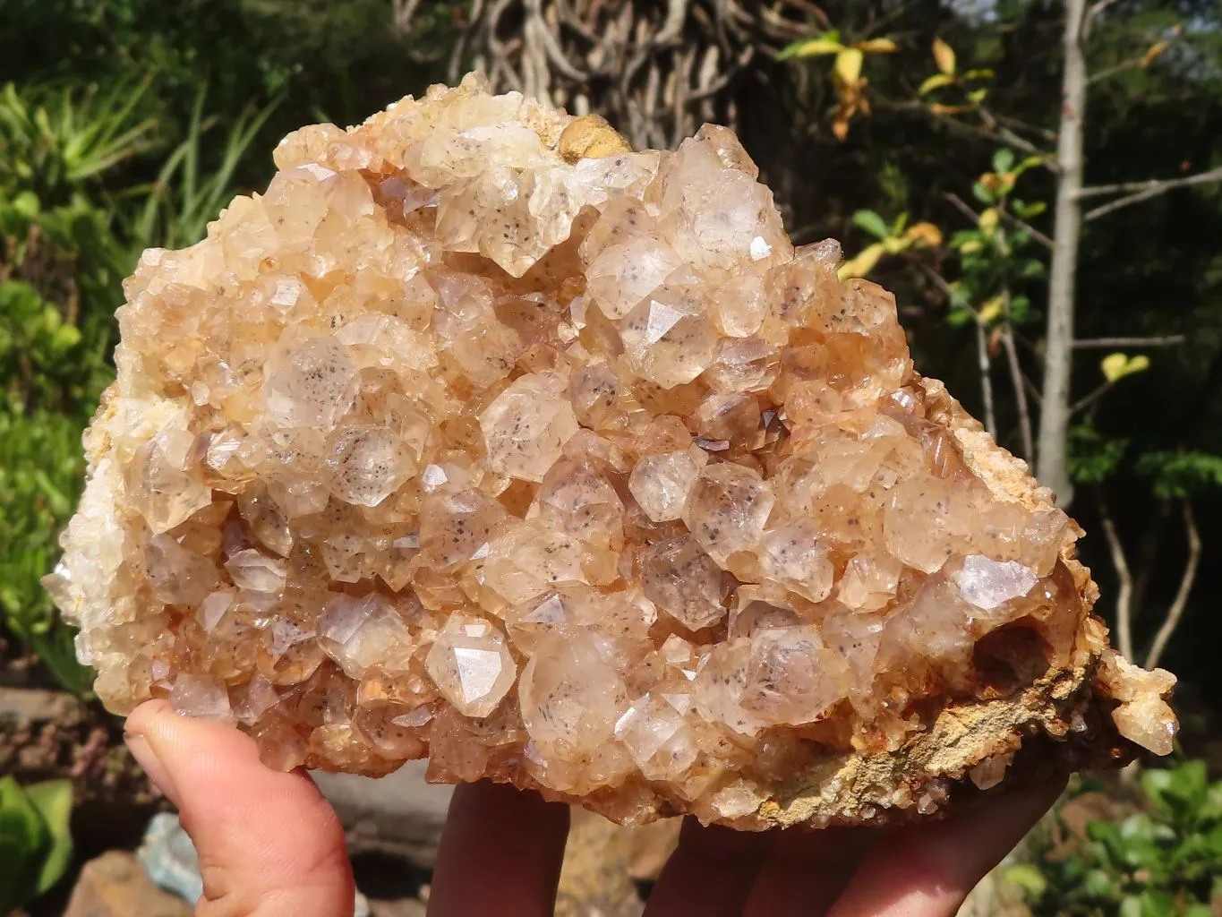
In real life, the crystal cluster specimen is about 156 mm long.
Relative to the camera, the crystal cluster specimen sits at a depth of 207 mm.
